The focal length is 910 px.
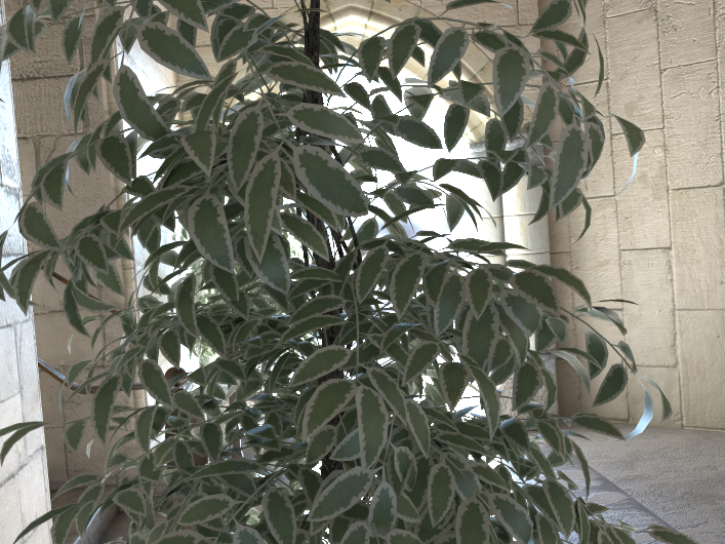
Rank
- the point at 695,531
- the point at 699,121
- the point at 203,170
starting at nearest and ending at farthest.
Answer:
the point at 203,170
the point at 695,531
the point at 699,121

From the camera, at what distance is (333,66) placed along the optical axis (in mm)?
1013

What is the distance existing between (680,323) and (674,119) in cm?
115

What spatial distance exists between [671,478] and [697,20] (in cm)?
249

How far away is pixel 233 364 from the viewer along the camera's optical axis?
92 cm

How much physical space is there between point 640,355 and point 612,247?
0.65 m

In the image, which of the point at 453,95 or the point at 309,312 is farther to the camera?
the point at 453,95

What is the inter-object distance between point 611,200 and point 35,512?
4.26 metres

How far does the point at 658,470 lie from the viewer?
14.3ft

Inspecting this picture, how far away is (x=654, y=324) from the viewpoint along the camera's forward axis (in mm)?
5271

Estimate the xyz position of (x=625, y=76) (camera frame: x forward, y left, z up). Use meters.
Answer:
(5.28, -1.51, 1.12)

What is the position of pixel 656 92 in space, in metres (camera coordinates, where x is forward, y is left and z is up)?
(5.17, -1.66, 1.01)

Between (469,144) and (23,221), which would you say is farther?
(469,144)

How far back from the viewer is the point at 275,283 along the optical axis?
2.44 feet

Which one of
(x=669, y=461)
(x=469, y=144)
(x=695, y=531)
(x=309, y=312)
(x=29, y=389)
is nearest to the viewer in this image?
(x=309, y=312)

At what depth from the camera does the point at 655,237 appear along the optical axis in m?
5.23

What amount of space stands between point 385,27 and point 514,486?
460 centimetres

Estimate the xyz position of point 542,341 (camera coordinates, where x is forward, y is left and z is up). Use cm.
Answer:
(111, -22, -8)

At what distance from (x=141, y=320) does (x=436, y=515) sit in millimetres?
489

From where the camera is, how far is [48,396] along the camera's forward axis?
319 centimetres

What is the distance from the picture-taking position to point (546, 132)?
805 mm

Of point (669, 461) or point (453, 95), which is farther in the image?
point (669, 461)

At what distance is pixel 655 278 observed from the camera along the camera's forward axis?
5.25m
